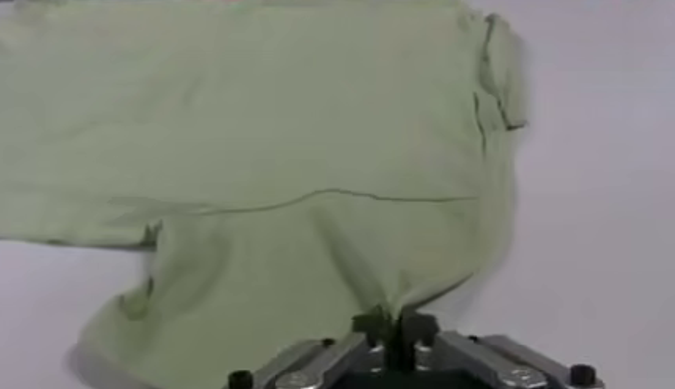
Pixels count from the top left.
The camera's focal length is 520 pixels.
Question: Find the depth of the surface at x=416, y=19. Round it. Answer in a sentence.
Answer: In camera coordinates, the surface at x=416, y=19 has a depth of 52 cm.

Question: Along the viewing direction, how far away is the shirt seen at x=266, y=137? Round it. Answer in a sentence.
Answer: The shirt seen at x=266, y=137 is at a depth of 37 cm.

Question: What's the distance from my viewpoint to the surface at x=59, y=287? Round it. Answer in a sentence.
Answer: From the lens, the surface at x=59, y=287 is about 28 cm away.

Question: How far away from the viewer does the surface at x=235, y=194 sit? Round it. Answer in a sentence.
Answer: Relative to the camera, the surface at x=235, y=194 sits at a depth of 31 cm.

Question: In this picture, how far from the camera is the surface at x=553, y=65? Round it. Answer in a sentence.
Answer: The range from the camera to the surface at x=553, y=65 is 42 cm.

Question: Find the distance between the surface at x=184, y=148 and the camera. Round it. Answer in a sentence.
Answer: The distance between the lens and the surface at x=184, y=148 is 36 cm.

